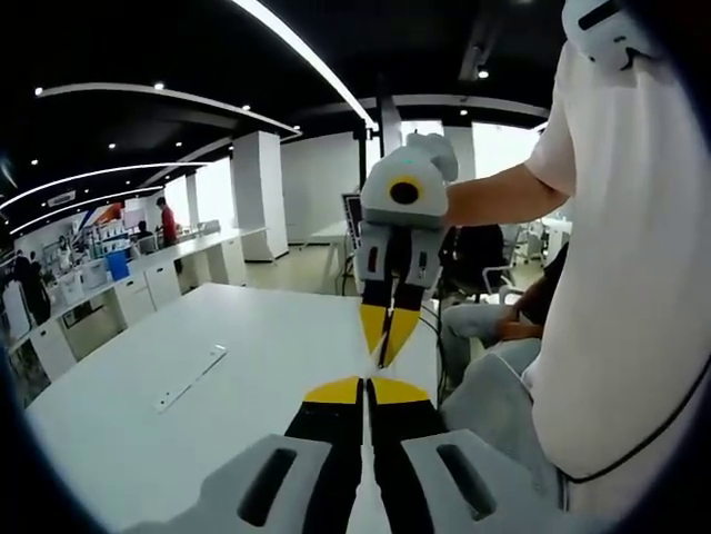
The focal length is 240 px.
* **viewer distance to the spot at pixel [327, 155]:** 4.46 metres
* **the bench near [222, 334] z-depth:** 0.67 metres
* **the spot at pixel [199, 358] z distance from camera:** 0.54 metres
